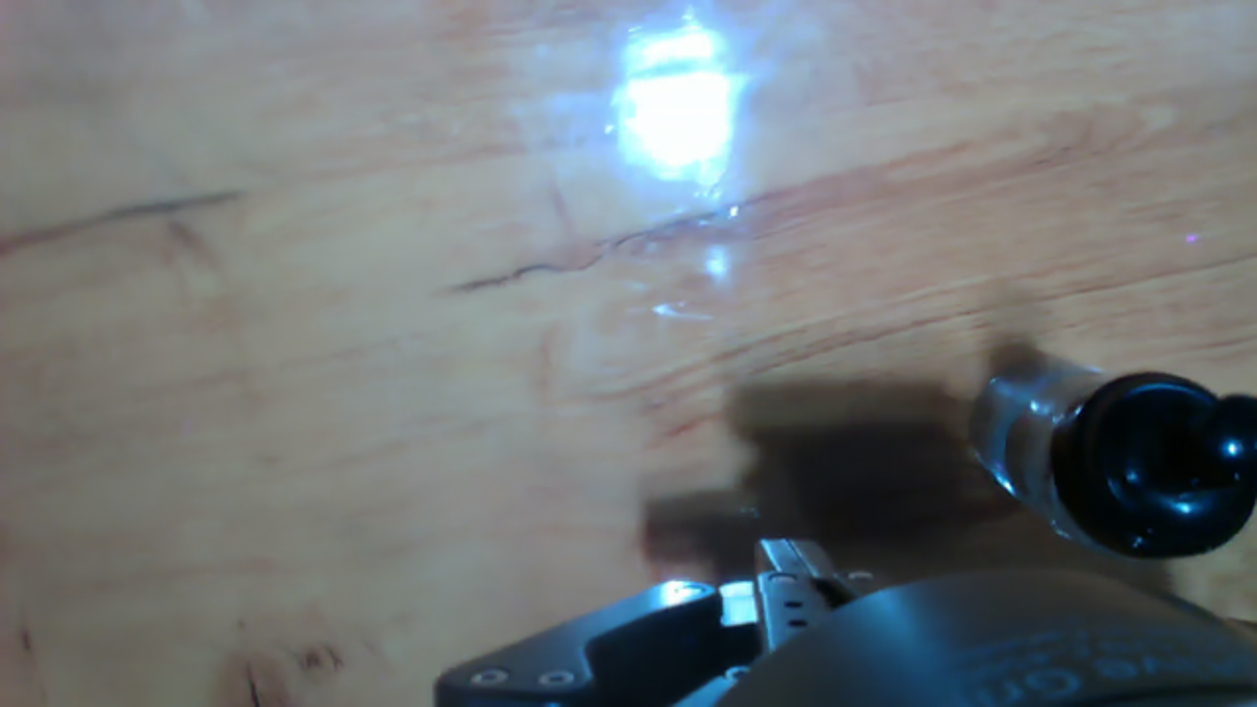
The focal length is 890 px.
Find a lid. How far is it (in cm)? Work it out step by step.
Location: (1153, 450)
Opposite edges: (1154, 374), (1154, 556)
Size in the image = 556 - 374 = 182 px
True size ~ 6.3 cm
Distance from the camera = focal length * true size / size in the image = 890 * 6.3 / 182 = 30.8 cm
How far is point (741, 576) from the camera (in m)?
0.437
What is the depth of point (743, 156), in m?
0.410
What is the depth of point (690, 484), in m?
0.433
